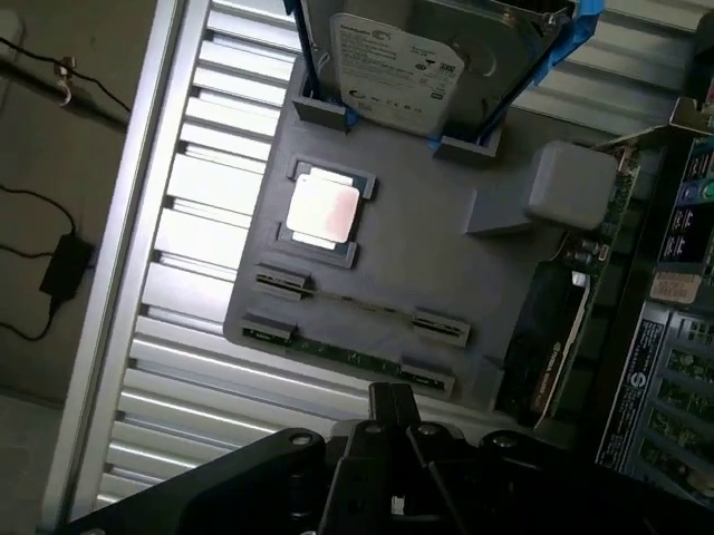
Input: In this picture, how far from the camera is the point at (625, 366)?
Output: 29.1 cm
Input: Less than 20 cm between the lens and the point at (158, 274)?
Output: no
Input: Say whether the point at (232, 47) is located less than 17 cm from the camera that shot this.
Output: no
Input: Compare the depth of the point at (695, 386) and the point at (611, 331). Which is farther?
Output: the point at (611, 331)
